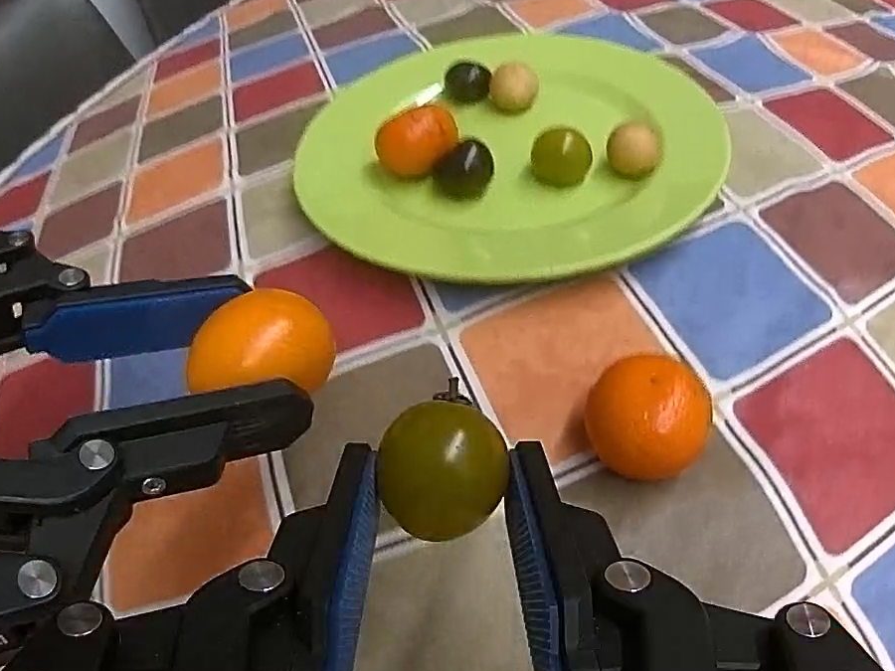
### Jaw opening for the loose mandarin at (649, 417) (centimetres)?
I'd say 4 cm.

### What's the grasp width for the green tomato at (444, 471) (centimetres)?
About 3 cm.

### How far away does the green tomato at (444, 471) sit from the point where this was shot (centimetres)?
Roughly 11 cm.

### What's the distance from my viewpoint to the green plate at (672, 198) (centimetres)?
It's 25 cm away.

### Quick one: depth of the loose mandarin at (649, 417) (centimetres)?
The depth is 17 cm.

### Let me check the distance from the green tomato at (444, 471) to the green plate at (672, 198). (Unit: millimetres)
The distance is about 187 mm.

